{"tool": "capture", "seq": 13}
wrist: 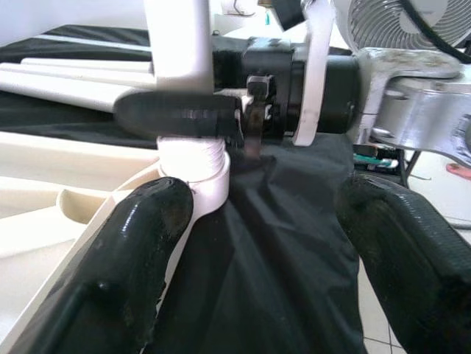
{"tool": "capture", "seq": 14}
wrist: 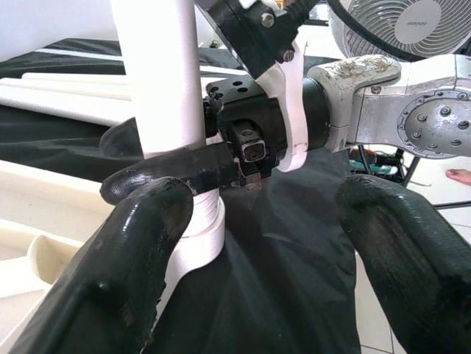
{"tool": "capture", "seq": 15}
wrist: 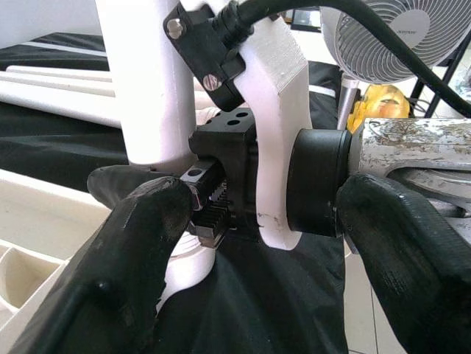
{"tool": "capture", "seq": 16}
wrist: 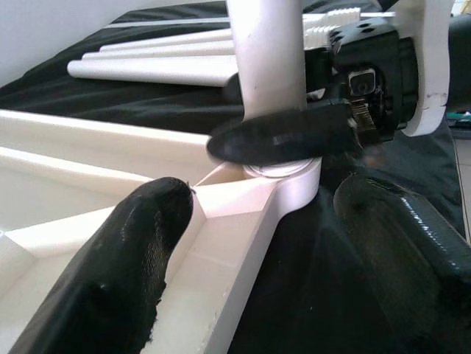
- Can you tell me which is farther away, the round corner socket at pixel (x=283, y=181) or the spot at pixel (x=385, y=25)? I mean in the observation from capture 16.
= round corner socket at pixel (x=283, y=181)
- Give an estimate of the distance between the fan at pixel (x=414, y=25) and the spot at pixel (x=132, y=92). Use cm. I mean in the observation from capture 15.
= 54.5
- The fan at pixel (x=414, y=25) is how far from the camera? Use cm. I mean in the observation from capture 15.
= 49.3
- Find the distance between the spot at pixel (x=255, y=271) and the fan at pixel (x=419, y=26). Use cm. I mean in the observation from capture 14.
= 41.1
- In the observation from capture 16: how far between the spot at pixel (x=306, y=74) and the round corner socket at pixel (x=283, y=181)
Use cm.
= 6.5
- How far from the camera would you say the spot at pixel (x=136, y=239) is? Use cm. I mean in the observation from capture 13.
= 6.6
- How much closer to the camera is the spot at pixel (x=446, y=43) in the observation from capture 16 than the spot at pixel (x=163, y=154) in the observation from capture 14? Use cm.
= 3.3
